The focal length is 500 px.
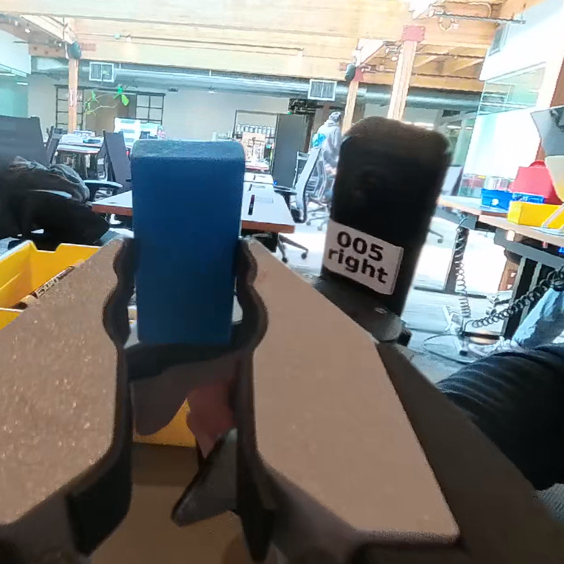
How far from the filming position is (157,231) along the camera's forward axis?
5.10 inches

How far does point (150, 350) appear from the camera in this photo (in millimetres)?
176

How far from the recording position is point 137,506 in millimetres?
291

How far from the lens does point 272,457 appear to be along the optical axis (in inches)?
2.88

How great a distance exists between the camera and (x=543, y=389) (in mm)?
428

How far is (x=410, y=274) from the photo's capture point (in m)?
0.249

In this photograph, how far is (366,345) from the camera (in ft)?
0.320
